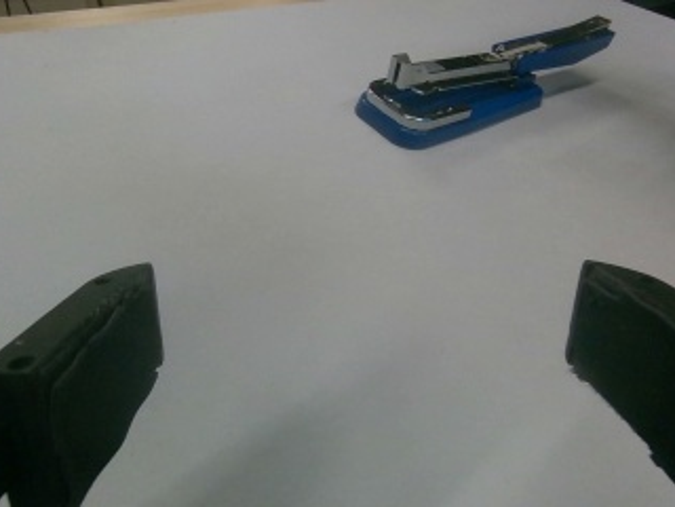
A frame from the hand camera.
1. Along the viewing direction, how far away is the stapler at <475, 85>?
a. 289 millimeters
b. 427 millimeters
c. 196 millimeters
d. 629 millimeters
a
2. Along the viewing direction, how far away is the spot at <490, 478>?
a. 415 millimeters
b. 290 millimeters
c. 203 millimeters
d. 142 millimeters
d
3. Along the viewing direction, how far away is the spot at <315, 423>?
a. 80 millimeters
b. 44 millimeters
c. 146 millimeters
c
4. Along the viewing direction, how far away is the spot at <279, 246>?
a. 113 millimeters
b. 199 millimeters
b
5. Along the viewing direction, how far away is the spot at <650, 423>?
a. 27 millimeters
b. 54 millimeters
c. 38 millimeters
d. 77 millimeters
d
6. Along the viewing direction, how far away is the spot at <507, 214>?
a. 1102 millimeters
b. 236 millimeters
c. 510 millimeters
b
